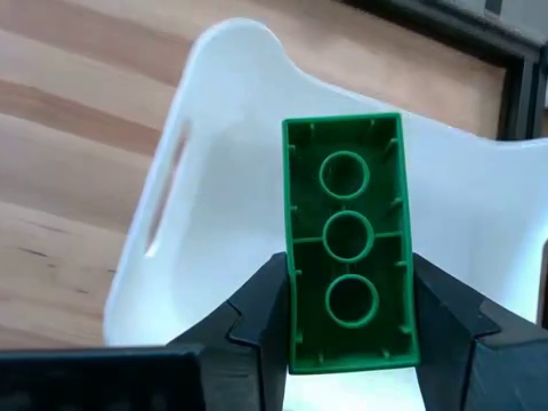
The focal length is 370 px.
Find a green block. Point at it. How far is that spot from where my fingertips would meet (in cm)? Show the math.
Where the fingertips would meet: at (346, 269), depth ≈ 10.9 cm
Green block: at (346, 203), depth ≈ 9.7 cm
Ahead = object depth − fingertip depth = 9.7 − 10.9 = -1.2 cm
Right of the fingertips ≈ -0.1 cm
Down from the fingertips ≈ -1.9 cm
Total distance = √(ahead² + right² + down²) = √((-1.2)² + (-0.1)² + (-1.9)²) = 2.2 cm
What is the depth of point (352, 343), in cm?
9.0
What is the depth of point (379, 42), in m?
0.257
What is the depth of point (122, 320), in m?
0.187
